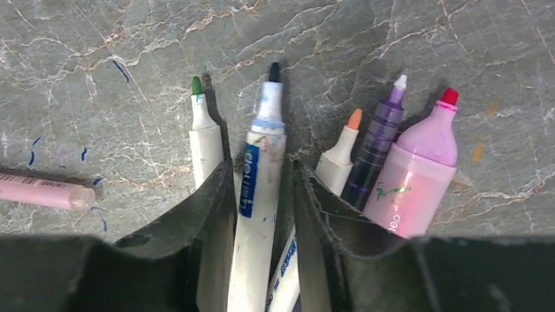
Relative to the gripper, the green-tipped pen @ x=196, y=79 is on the left.
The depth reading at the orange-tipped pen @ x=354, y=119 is 5.7 inches.
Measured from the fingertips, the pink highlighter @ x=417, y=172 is 2.2 inches away.
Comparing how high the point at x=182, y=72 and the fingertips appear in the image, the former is higher.
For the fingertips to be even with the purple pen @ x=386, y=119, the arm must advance 0.3 inches.
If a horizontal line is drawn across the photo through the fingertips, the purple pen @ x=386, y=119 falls above it.
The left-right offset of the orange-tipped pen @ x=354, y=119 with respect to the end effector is 1.3 inches to the right.
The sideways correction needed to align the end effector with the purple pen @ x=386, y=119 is 1.8 inches to the right.
